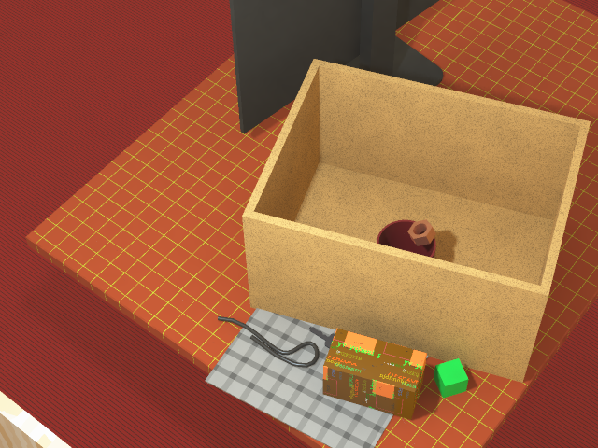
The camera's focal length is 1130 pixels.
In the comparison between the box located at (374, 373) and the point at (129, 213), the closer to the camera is the box located at (374, 373).
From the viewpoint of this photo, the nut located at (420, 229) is 1.61 m away.
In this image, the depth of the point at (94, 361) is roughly 2.67 m.
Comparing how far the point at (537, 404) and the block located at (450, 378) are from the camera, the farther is the point at (537, 404).
